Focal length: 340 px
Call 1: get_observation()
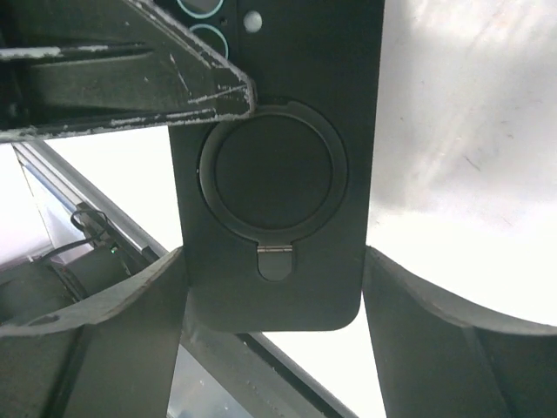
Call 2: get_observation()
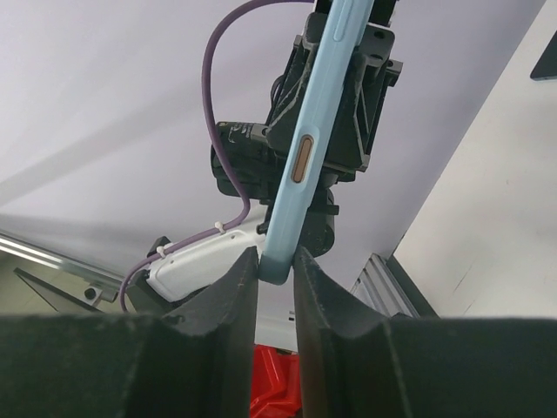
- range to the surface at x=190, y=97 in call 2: 66.4 centimeters
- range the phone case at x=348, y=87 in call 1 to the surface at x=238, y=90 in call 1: 4.0 centimeters
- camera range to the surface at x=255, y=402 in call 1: 38.4 centimeters
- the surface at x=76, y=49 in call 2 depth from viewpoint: 63.2 centimeters
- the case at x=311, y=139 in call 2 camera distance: 13.0 centimeters
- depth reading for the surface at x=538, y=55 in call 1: 10.9 centimeters
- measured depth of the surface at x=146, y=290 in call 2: 40.2 centimeters
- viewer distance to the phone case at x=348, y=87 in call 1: 12.0 centimeters
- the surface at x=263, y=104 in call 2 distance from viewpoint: 66.9 centimeters
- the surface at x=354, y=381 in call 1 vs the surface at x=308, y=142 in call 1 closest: the surface at x=354, y=381 in call 1
